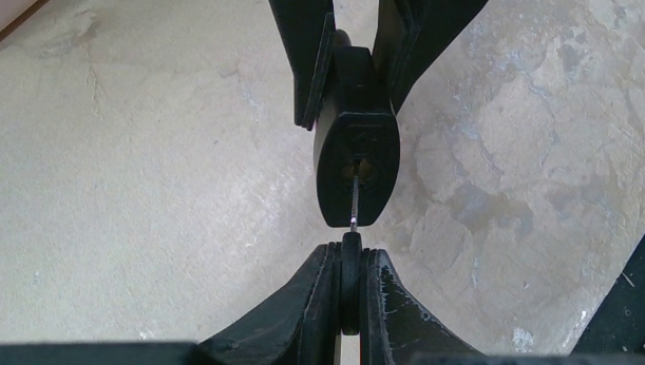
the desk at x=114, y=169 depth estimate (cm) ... 27.8
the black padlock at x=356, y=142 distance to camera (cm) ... 15.1
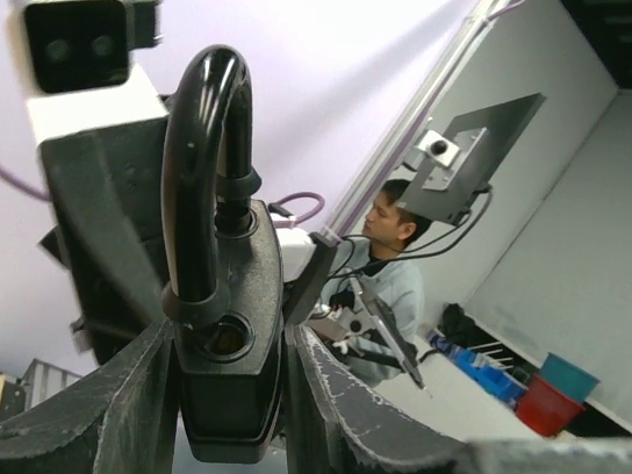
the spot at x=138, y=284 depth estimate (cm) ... 16.8
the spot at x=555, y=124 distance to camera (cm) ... 312.9
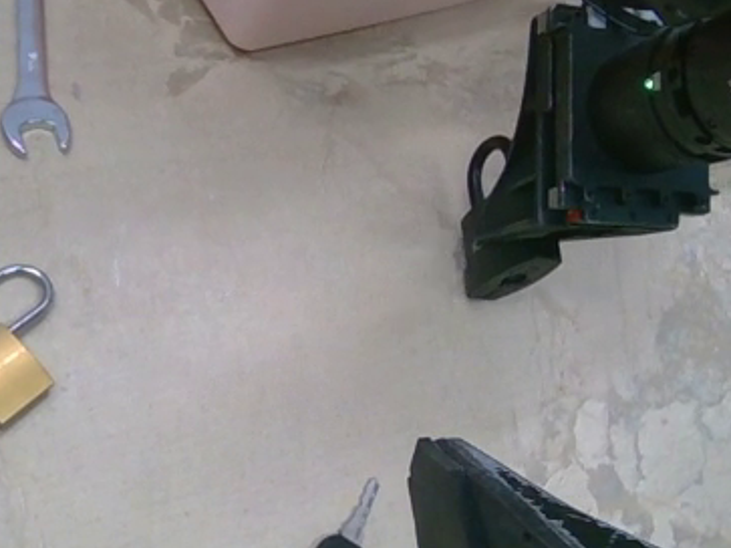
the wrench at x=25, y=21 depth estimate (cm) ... 44.8
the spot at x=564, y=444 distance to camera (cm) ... 49.8
